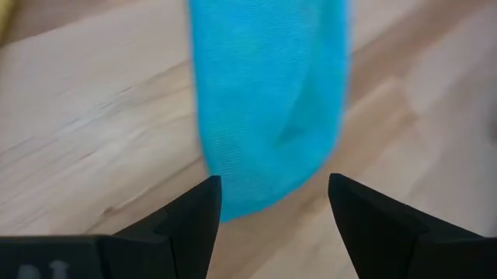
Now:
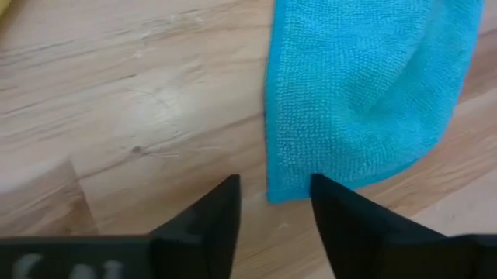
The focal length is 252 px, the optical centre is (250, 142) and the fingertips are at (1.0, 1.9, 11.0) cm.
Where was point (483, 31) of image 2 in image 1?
[359, 47]
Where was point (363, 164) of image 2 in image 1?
[282, 176]
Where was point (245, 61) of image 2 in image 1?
[178, 118]
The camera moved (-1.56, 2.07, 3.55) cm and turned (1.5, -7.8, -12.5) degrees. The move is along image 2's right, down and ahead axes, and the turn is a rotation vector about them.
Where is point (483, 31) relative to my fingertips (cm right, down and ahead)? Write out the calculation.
Match in image 1: (359, 47)
Lens distortion: small
Corrected for the turn = (359, 47) rotated by (-1.5, 7.8, 12.5) degrees = (420, 79)
Shift in x = 420 - 483 = -63 px
Pixels from centre = 420 - 250 = 170 px
Depth = (focal length * move right - pixels from centre * move ahead) / shift = (252 * (-1.56) - 170 * 3.55) / (-63) = (-393.12 - 603.5) / (-63) = -996.62 / (-63) = 15.8 cm
Right of the camera = (x - centre x) * depth / focal length = (483 - 250) * 15.8 / 252 = 14.6 cm
Down from the camera = (y - centre y) * depth / focal length = (31 - 142) * 15.8 / 252 = -7.0 cm
From the fingertips = (right, down, depth) - fingertips = (14.6, -7.0, 15.8) - (1.0, 1.9, 11.0) = (13.6, -8.9, 4.8) cm
Between the fingers? no
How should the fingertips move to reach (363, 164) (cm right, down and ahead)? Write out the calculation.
Match in image 1: (282, 176)
Lens distortion: small
Corrected for the turn = (282, 176) rotated by (-1.5, 7.8, 12.5) degrees = (308, 194)
Shift in x = 308 - 363 = -55 px
Pixels from centre = 308 - 250 = 58 px
Depth = (focal length * move right - pixels from centre * move ahead) / shift = (252 * (-1.56) - 58 * 3.55) / (-55) = (-393.12 - 205.9) / (-55) = -599.02 / (-55) = 10.9 cm
Right of the camera = (x - centre x) * depth / focal length = (363 - 250) * 10.9 / 252 = 4.9 cm
Down from the camera = (y - centre y) * depth / focal length = (164 - 142) * 10.9 / 252 = 1.0 cm
From the fingertips = (right, down, depth) - fingertips = (4.9, 1.0, 10.9) - (1.0, 1.9, 11.0) = (3.9, -0.9, -0.1) cm
Between the fingers? maybe
